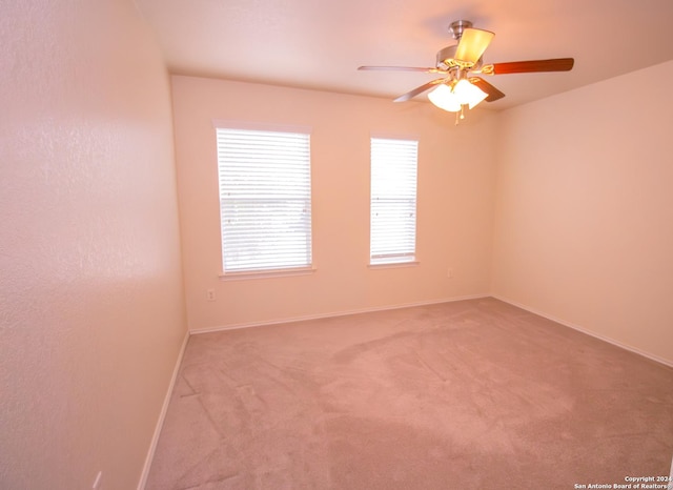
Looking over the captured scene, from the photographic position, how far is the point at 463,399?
2.26 metres

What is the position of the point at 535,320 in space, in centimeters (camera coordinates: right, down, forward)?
(242, 91, 375)

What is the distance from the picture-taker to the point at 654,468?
167cm

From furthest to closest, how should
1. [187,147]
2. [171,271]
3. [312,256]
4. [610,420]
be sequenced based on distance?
[312,256] → [187,147] → [171,271] → [610,420]

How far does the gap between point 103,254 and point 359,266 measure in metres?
2.94

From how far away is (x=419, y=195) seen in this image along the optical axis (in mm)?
4078

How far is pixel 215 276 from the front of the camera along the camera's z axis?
11.0ft

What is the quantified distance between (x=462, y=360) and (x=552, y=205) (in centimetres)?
228

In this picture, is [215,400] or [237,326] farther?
[237,326]

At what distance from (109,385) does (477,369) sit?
261 centimetres

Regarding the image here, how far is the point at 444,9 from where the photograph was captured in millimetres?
1966

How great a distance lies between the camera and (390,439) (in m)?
1.89

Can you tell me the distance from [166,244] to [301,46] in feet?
6.26

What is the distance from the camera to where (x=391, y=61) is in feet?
8.97

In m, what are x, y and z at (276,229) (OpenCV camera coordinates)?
(-0.69, -0.17, 3.51)

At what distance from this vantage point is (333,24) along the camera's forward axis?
214 cm

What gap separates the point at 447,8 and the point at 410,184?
222 centimetres

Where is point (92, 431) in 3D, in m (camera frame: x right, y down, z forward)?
(-0.85, 0.65, 1.08)

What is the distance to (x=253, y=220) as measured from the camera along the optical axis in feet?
11.2

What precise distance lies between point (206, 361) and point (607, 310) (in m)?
4.02

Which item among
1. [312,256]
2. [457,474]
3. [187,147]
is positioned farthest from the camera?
[312,256]

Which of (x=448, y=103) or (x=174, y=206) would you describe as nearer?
(x=448, y=103)

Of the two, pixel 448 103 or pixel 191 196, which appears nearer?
pixel 448 103
